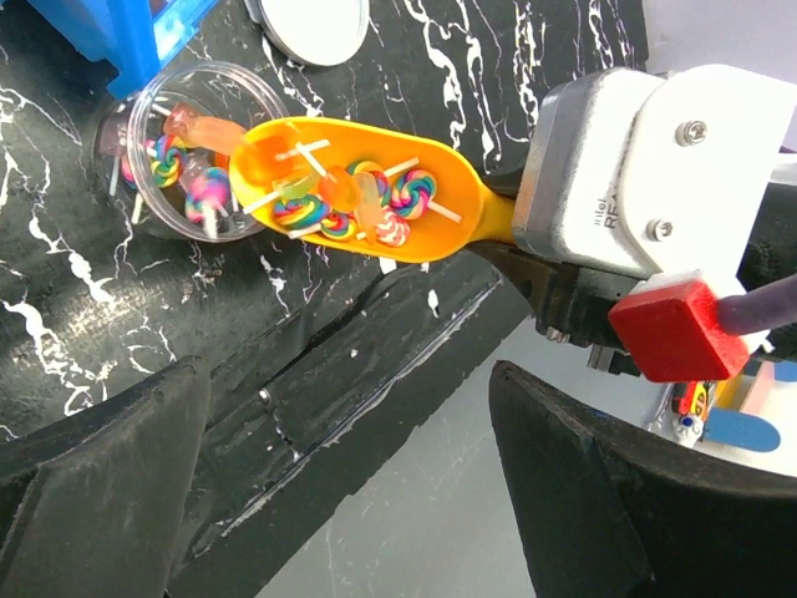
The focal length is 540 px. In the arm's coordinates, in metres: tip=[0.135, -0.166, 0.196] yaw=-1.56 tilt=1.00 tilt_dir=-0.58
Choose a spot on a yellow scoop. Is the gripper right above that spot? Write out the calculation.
Yellow scoop: at (359, 142)
Going straight down, the gripper lands at: (125, 309)
Gap right in the picture ≈ 0.081 m
Gap up in the picture ≈ 0.083 m
Picture right, in the arm's axes = (cos(yaw), sin(yaw)) = (cos(-1.56), sin(-1.56)) = (0.011, -1.000)
Picture up, in the arm's axes = (-sin(yaw), cos(yaw)) = (1.000, 0.011)
Move = gap right × picture right + gap up × picture up = 0.081 × (0.011, -1.000) + 0.083 × (1.000, 0.011) = (0.084, -0.080) m
Goal = tip + move = (0.135, -0.166) + (0.084, -0.080) = (0.219, -0.246) m
Length of the move = √(0.084² + (-0.080)²) = 0.116 m
Lined up (within 0.02 m)? 0.116 ≥ 0.02, so no
